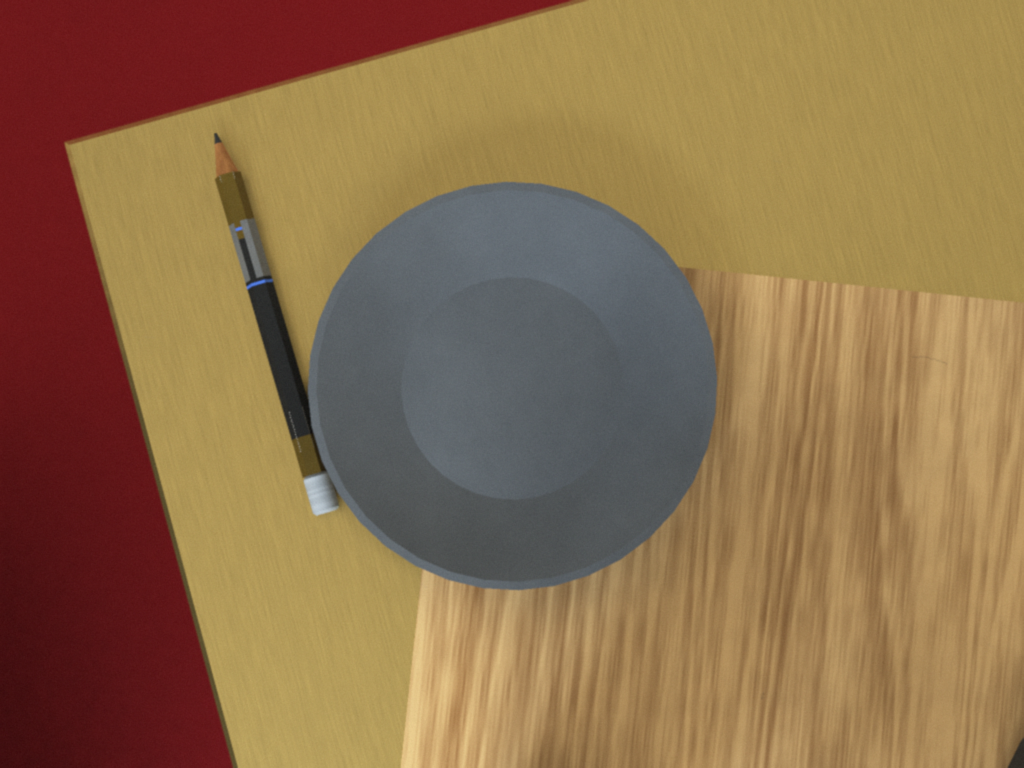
Depth estimate for the plate at (512, 386), please. In m, please. Tell me briefly. Answer: It's about 0.749 m away.
What's the camera depth reading for the pencil at (273, 330), in m? Tell me briefly. Answer: It's 0.746 m away.
How far back from the lens is the surface at (579, 553), in m? Tell me briefly. Answer: I'd estimate 0.730 m.
distance from camera to the surface at (456, 235), in m? Tell me briefly. Answer: Roughly 0.742 m.
If you measured straight from the plate at (512, 386) to the pencil at (273, 330) with a ruler, what would you get, in m? Tell me briefly. Answer: Around 0.089 m.
what depth is the surface at (520, 97) at
In m, please. Tell me briefly. Answer: Close to 0.760 m.
How far off is the surface at (345, 226) from whoever took this picture, in m? Tell me briefly. Answer: Roughly 0.757 m from the viewpoint.
Need depth of the surface at (481, 283) from the camera. In m, please. Tell me briefly. Answer: Maybe 0.752 m.
